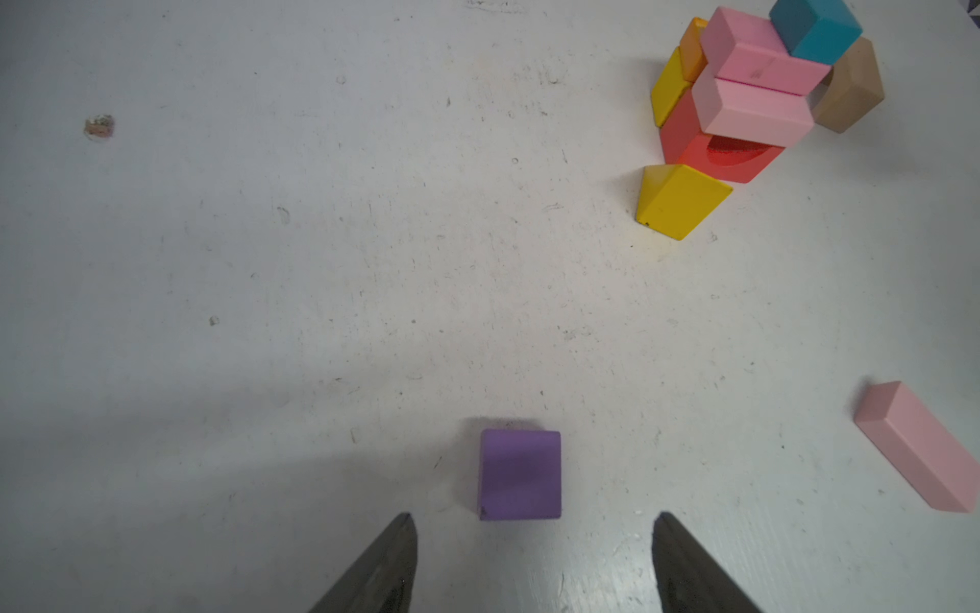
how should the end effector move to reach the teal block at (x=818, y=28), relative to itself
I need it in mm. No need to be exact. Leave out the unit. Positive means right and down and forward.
[136, -137, 139]
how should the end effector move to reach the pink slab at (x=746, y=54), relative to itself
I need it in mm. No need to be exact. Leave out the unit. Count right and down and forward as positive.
[108, -128, 144]
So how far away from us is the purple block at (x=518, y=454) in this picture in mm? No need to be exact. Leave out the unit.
128
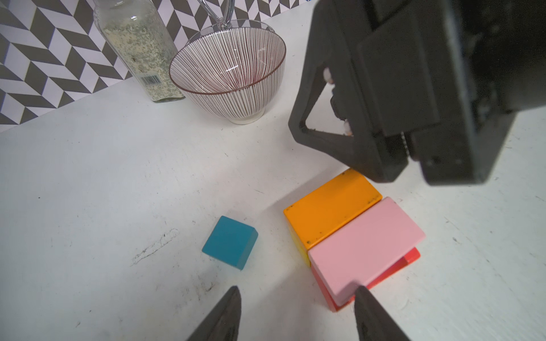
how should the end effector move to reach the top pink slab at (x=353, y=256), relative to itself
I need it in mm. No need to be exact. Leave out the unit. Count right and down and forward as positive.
[32, -10, 15]
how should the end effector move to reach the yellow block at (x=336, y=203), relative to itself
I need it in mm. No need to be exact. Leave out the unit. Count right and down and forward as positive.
[28, -25, 43]
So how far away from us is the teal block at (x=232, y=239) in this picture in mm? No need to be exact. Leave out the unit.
143
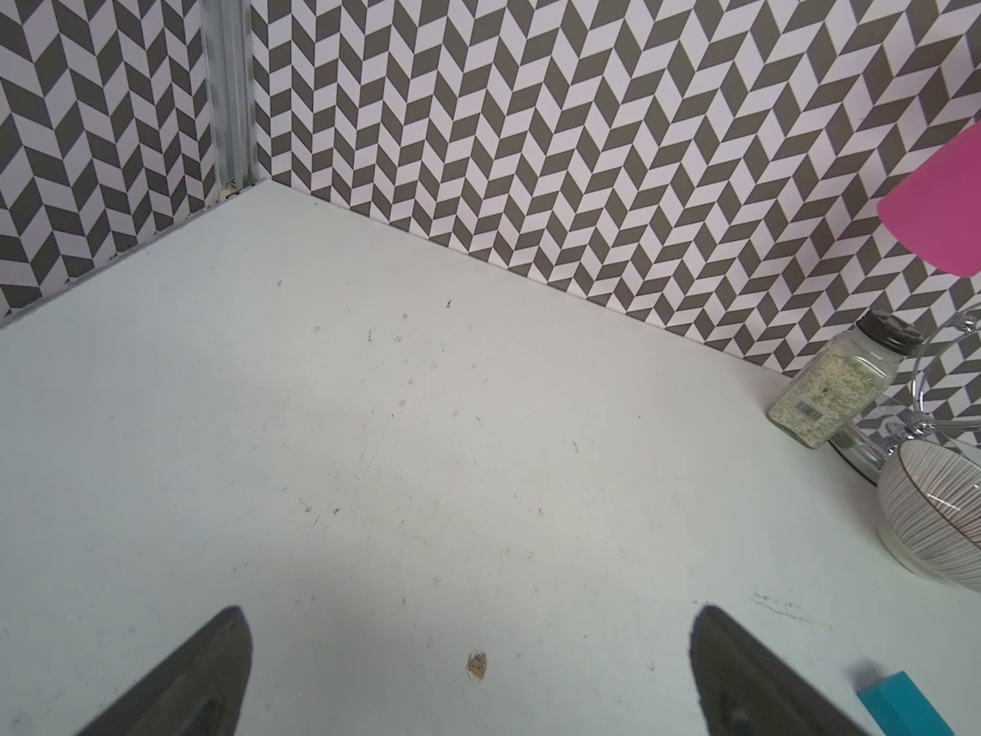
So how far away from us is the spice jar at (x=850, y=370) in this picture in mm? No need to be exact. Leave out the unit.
368
